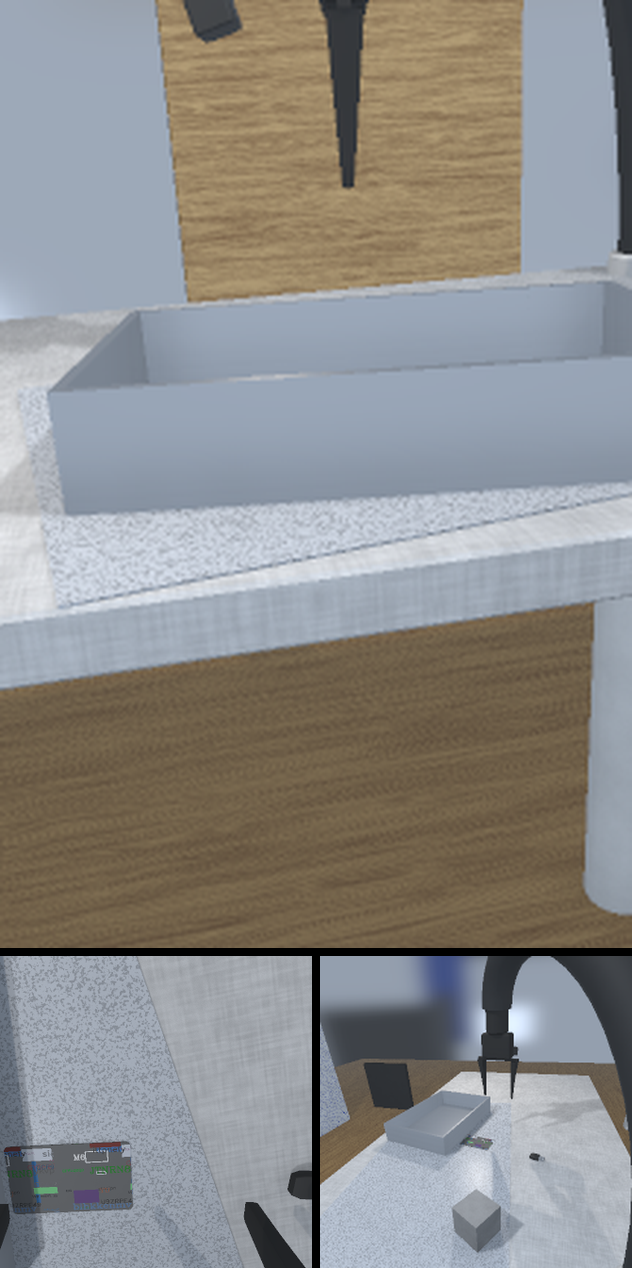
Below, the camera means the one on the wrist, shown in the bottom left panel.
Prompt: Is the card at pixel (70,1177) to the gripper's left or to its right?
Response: left

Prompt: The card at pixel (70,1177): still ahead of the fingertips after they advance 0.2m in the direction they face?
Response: nope

